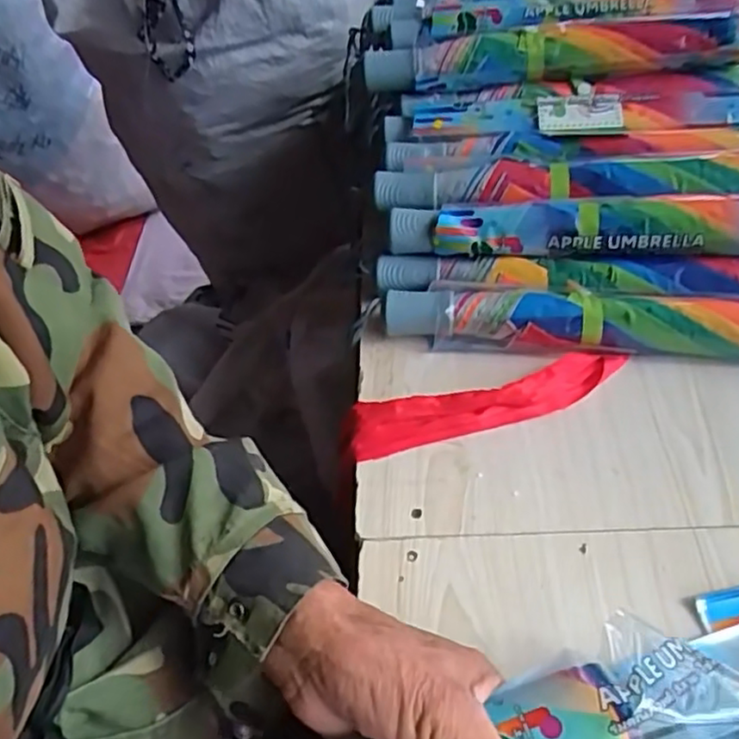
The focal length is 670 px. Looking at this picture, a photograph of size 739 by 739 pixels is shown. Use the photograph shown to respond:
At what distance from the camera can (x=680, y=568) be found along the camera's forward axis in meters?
0.425

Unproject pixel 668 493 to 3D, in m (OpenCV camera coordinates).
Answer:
(0.210, 0.088, 0.459)

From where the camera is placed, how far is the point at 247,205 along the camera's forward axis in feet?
3.083

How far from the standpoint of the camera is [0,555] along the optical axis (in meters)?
0.277

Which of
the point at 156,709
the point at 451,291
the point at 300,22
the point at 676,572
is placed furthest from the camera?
the point at 300,22

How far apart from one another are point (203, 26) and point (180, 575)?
0.674m

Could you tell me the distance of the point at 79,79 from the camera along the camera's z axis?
59.18 inches

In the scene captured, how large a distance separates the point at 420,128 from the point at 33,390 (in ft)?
1.412

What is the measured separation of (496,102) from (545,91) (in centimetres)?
5.0

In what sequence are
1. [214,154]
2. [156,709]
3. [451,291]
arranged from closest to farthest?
[156,709] → [451,291] → [214,154]

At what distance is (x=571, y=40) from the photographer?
63.4cm

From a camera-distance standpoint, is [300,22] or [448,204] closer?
[448,204]

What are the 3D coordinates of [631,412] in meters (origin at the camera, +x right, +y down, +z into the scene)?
(0.199, 0.033, 0.502)

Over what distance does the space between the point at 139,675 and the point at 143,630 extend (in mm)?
35

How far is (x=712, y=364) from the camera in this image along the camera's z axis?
520 millimetres

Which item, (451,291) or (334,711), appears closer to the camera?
(334,711)

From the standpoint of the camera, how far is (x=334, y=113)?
89.3 centimetres

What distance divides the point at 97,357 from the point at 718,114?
55.6 centimetres

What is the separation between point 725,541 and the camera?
1.432 feet

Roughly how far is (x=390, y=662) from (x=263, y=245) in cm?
78.5

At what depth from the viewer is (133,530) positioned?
360mm

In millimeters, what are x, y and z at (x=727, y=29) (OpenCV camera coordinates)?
(330, -312, 629)

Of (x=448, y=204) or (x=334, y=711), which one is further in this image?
(x=448, y=204)
